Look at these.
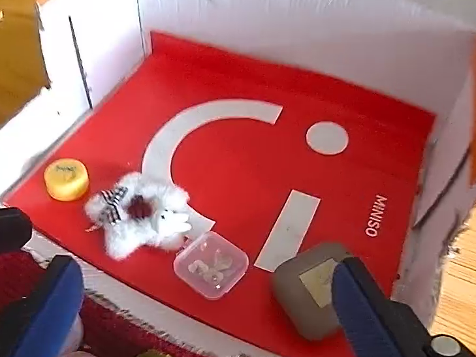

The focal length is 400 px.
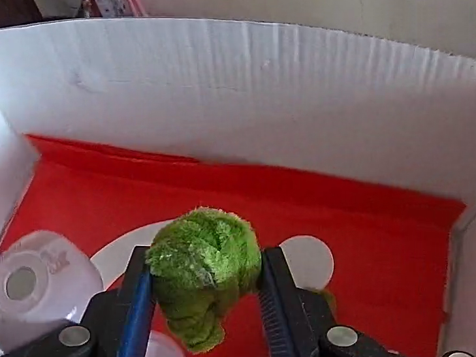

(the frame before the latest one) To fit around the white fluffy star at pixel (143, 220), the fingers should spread 59 mm.
